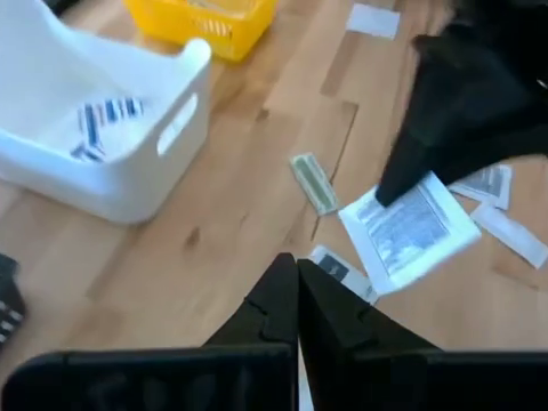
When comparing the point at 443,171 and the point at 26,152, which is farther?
the point at 26,152

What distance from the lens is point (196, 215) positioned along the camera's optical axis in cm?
28.5

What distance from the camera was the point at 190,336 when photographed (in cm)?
23.3

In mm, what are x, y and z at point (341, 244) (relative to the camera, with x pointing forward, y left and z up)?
(278, -51, -30)

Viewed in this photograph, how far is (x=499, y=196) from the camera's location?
1.031ft

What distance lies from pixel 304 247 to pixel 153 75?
19.5cm

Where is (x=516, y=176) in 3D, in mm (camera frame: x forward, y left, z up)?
(329, -214, 26)

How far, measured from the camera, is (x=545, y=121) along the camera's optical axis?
15.3 centimetres

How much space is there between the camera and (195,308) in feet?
0.80

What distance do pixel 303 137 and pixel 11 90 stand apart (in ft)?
0.85

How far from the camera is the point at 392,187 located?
0.18 metres

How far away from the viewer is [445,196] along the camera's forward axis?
167 millimetres

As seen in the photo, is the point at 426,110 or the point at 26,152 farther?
the point at 26,152

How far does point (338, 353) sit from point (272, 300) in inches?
0.68

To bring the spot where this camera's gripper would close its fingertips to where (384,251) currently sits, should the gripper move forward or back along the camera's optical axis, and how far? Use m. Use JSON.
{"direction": "forward", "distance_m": 0.066}

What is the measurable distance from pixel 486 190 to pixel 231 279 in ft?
0.75

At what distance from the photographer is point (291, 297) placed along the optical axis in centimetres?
7.9

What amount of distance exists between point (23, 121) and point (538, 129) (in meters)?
0.37

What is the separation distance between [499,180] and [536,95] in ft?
0.63

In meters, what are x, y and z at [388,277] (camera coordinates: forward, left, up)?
(0.168, -0.052, -0.033)

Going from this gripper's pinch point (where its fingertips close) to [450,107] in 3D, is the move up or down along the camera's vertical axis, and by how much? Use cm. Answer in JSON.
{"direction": "up", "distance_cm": 6.1}

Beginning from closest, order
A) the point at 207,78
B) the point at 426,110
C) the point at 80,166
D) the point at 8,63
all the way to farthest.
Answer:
the point at 426,110 → the point at 80,166 → the point at 207,78 → the point at 8,63

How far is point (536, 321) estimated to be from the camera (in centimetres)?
25.4

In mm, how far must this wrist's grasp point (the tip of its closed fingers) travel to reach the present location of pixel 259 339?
50

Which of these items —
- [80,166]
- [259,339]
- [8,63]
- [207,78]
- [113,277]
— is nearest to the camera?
[259,339]

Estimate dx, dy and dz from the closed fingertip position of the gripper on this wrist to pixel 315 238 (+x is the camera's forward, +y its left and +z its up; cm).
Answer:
(17.1, -2.4, -0.5)
